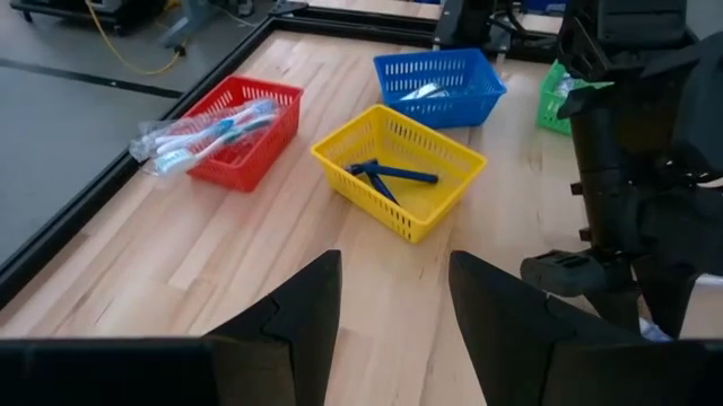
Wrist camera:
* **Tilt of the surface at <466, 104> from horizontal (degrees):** 82
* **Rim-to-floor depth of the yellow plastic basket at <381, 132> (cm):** 5.5
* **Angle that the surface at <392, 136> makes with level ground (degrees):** 82
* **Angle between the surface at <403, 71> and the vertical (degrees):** 15
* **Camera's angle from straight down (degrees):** 40
